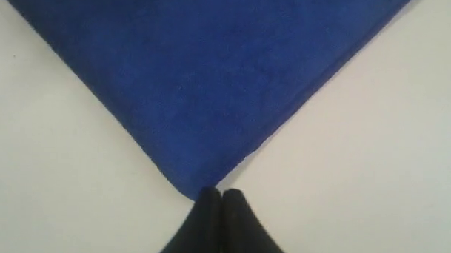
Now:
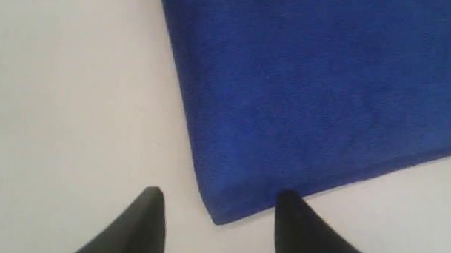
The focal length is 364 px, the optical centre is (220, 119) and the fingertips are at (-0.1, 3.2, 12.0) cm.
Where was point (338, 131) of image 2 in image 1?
[249, 95]
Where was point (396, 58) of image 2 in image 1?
[260, 27]
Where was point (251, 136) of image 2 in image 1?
[191, 131]
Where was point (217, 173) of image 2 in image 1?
[181, 168]
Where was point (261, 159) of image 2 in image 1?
[208, 143]
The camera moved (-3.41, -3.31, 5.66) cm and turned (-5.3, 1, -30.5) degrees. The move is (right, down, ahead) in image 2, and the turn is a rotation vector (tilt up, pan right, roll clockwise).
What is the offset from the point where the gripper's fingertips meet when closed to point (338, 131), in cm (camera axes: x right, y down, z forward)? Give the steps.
Match in image 1: (249, 95)
Lens distortion: small
With the camera's turn undone = (249, 95) rotated by (5.3, -1, 30.5) degrees = (260, 79)
Shift in x = 260 − 338 = -78 px
Pixels from centre = 260 − 220 = 40 px
Depth = (focal length × move right − pixels from centre × move ahead) / shift = (364 × (-3.41) − 40 × 5.66) / (-78) = (-1241.24 − 226.4) / (-78) = -1467.64 / (-78) = 18.8 cm
Right of the camera = (x − centre x) × depth / focal length = (338 − 220) × 18.8 / 364 = 6.1 cm
Down from the camera = (y − centre y) × depth / focal length = (131 − 119) × 18.8 / 364 = 0.6 cm
Offset = (right, down, depth) − fingertips = (6.1, 0.6, 18.8) − (-0.1, 3.2, 12.0) = (6.2, -2.6, 6.8) cm
Between the fingers? no
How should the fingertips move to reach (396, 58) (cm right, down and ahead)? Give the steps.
Match in image 1: (260, 27)
Lens distortion: small
With the camera's turn undone = (260, 27) rotated by (5.3, -1, 30.5) degrees = (306, 25)
Shift in x = 306 − 396 = -90 px
Pixels from centre = 306 − 220 = 86 px
Depth = (focal length × move right − pixels from centre × move ahead) / shift = (364 × (-3.41) − 86 × 5.66) / (-90) = (-1241.24 − 486.76) / (-90) = -1728 / (-90) = 19.2 cm
Right of the camera = (x − centre x) × depth / focal length = (396 − 220) × 19.2 / 364 = 9.3 cm
Down from the camera = (y − centre y) × depth / focal length = (58 − 119) × 19.2 / 364 = -3.2 cm
Offset = (right, down, depth) − fingertips = (9.3, -3.2, 19.2) − (-0.1, 3.2, 12.0) = (9.4, -6.4, 7.2) cm
Between the fingers? no
